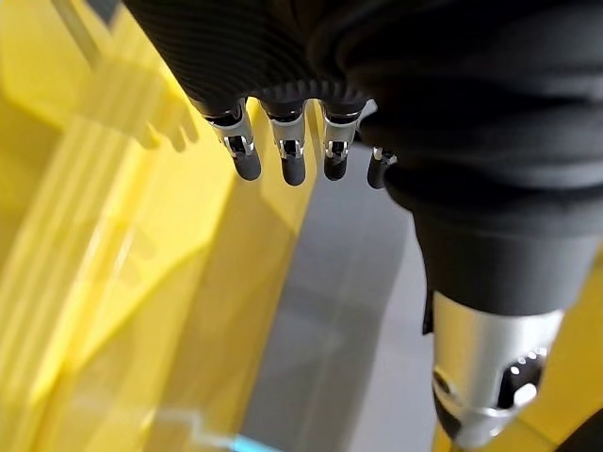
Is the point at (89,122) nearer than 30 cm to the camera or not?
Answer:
Yes.
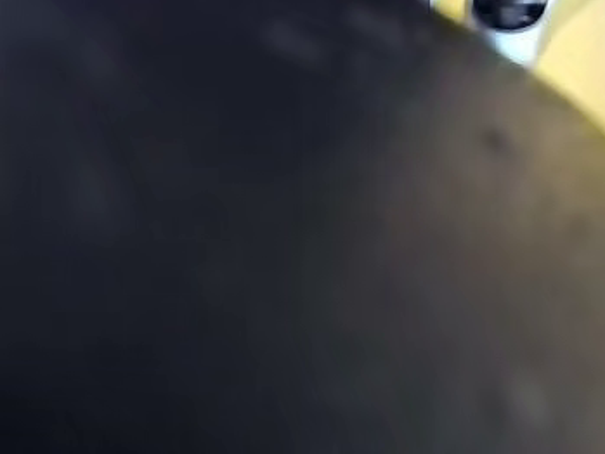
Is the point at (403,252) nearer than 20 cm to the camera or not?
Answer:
Yes.
